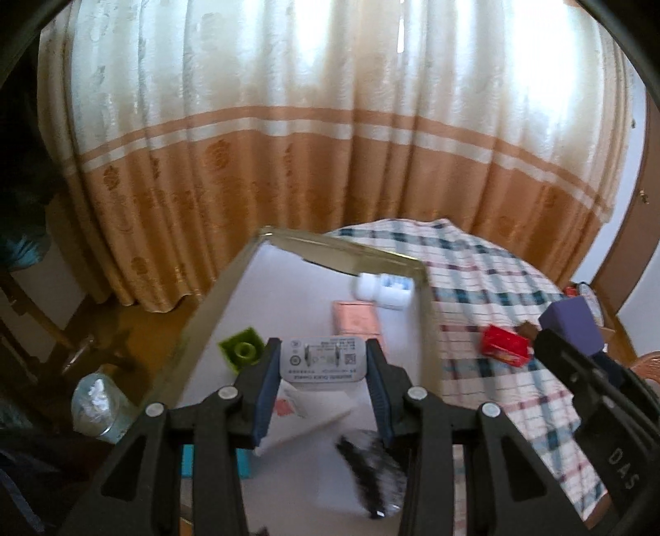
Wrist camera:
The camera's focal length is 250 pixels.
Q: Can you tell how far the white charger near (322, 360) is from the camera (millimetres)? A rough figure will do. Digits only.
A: 104
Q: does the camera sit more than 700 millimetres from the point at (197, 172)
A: no
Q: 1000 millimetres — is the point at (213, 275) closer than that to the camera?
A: yes
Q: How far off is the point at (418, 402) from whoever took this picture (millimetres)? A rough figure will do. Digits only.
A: 71
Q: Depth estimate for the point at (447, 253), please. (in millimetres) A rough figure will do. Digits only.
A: 357
